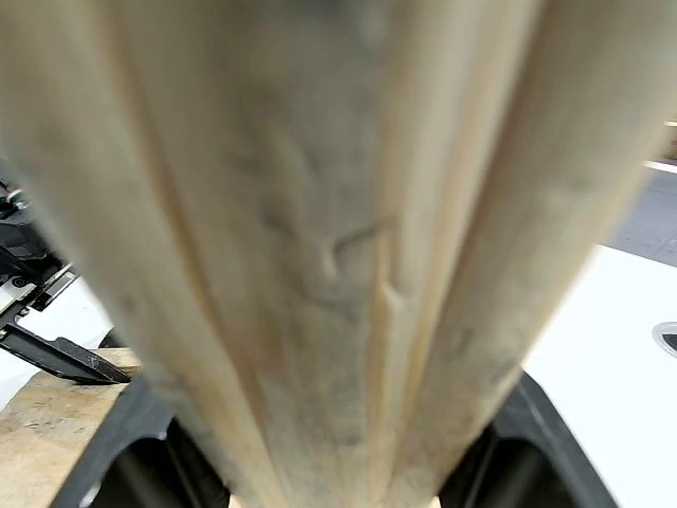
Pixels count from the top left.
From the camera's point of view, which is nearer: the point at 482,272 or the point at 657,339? The point at 482,272
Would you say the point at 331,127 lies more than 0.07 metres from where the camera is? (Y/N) N
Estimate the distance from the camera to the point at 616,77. 0.035 metres
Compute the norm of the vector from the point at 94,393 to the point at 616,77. 0.259 metres
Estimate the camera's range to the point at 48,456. 0.166 metres
